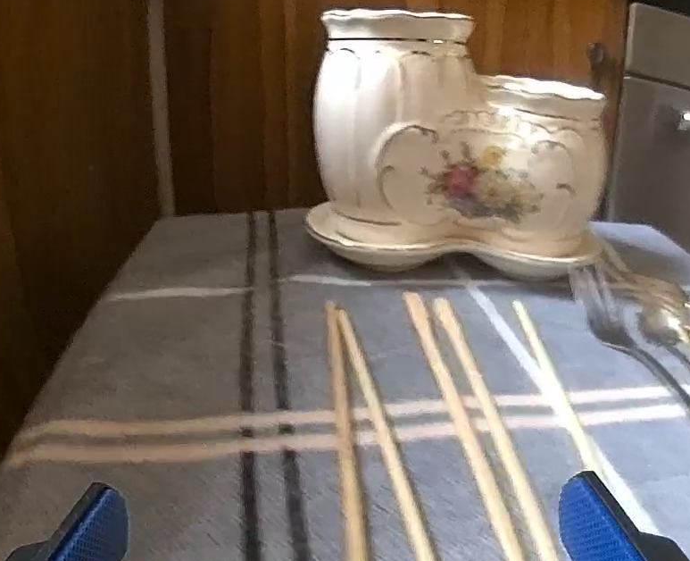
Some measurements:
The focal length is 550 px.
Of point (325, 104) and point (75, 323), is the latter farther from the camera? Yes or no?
yes

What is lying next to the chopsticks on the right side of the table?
Some metal cutlery, including a fork, is lying to the right of the chopsticks.

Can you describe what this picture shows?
A robot gripper's blue fingertips reach toward a table covered with a grey striped cloth, where light wooden chopsticks and metal cutlery lie in front of a cream ceramic double pot with a floral design.

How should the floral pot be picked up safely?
Grip it gently but securely and keep it upright, since it looks like ceramic that could chip or break.

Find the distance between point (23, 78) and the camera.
Roughly 13.1 inches.

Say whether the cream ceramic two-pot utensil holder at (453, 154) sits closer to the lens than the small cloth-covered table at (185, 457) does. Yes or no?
no

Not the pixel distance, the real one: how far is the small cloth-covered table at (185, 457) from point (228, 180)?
Around 17.3 inches.

